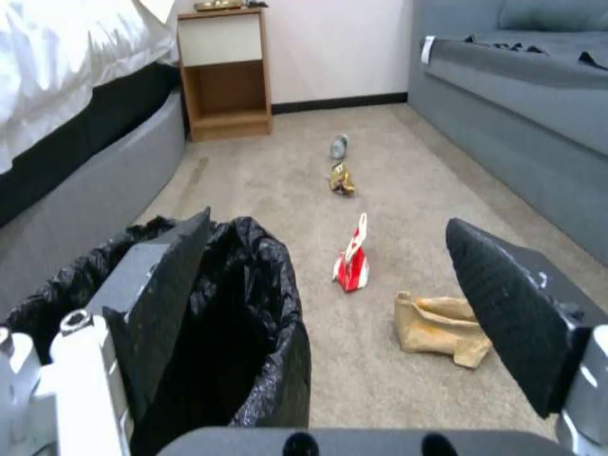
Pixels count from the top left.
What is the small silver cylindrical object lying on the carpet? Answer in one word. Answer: Can
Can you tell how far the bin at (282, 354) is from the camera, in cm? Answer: Approx. 21.3 cm
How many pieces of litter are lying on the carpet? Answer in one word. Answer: Four
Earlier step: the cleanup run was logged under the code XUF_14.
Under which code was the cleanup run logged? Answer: The code XUF_14
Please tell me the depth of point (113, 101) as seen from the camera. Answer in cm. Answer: Approx. 92.5 cm
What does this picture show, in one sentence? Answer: A robot gripper is beside a bin with a black liner in a carpeted room, with litter on the floor between a bed and a grey sofa.
